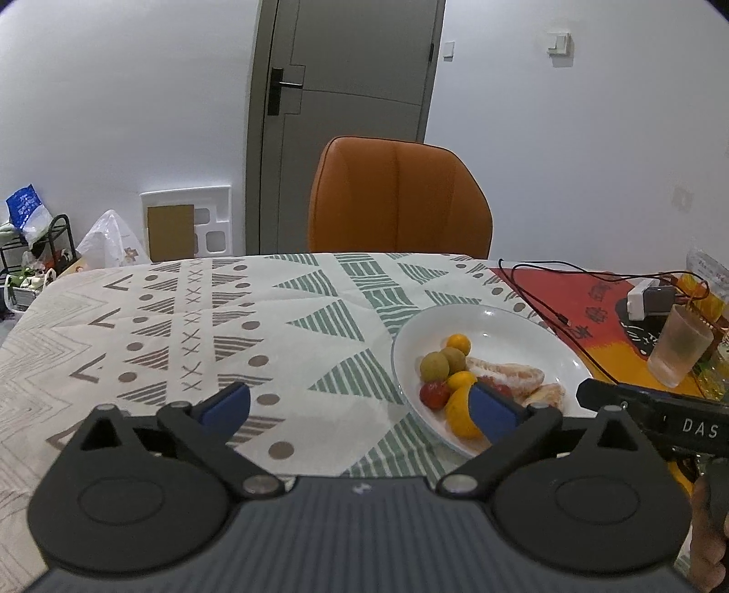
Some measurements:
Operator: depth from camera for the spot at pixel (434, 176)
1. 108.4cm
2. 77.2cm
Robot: 2
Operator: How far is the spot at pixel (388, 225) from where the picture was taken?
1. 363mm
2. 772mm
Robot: 2
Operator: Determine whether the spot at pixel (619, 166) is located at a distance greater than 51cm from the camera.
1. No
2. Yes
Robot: 2
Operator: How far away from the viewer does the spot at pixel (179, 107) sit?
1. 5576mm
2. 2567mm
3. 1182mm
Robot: 3
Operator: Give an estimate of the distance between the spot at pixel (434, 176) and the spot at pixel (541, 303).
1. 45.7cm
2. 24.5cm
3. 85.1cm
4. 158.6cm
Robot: 1
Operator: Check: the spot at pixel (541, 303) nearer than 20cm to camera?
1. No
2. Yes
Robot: 1
